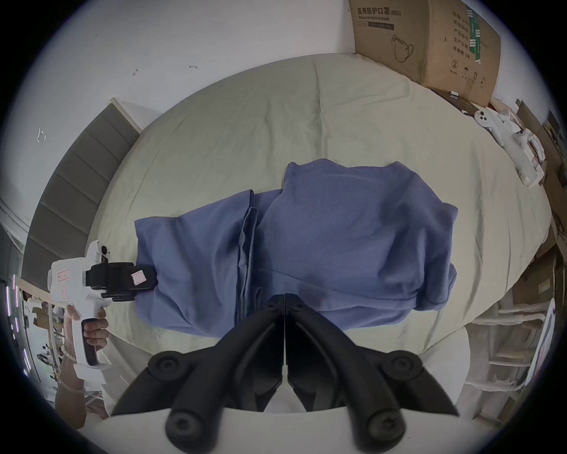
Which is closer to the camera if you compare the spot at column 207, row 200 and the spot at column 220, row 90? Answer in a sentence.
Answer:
The spot at column 207, row 200 is closest.
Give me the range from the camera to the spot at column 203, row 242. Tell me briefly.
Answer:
About 20 cm from the camera.
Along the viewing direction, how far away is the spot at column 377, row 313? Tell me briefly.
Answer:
Looks like 13 cm.
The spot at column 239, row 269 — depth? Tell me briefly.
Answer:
Close to 17 cm.
